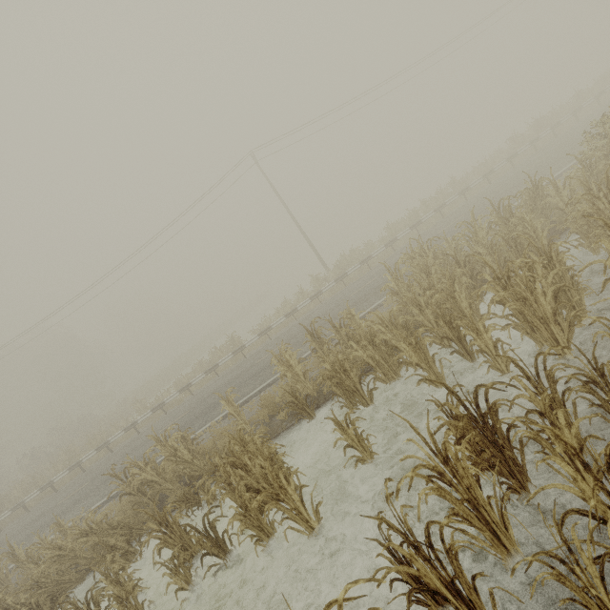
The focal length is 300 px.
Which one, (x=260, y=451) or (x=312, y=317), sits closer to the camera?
(x=260, y=451)

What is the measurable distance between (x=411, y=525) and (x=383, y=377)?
11.0 ft

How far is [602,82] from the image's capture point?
81.6 ft

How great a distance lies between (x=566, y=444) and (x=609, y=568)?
170 centimetres

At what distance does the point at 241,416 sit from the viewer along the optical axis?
907cm

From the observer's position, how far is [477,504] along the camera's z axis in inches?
123

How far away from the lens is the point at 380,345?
22.7 feet

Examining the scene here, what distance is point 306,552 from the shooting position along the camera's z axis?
507 centimetres

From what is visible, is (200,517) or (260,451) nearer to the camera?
(260,451)

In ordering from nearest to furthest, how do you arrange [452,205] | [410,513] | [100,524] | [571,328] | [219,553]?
1. [410,513]
2. [571,328]
3. [219,553]
4. [100,524]
5. [452,205]

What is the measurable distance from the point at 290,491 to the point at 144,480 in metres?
5.67

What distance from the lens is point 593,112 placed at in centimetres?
2009

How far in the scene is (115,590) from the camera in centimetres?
612

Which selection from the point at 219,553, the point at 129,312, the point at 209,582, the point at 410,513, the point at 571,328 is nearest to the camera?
the point at 410,513

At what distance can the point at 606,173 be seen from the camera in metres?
5.24

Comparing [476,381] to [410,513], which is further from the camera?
[476,381]

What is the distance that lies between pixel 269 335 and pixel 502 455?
18.7m

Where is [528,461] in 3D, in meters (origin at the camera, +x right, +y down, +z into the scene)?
(2.90, 2.04, 3.96)

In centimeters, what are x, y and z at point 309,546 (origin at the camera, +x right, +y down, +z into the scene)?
(7, 407, 513)

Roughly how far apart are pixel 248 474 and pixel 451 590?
437cm
